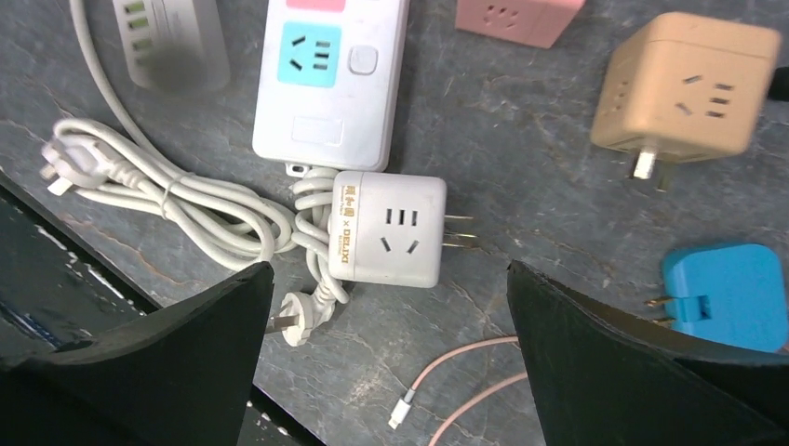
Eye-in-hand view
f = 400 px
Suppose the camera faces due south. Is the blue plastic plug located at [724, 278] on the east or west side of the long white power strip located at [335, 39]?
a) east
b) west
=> b
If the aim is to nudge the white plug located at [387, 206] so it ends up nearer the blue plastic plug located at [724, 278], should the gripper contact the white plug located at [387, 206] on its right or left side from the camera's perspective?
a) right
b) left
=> b
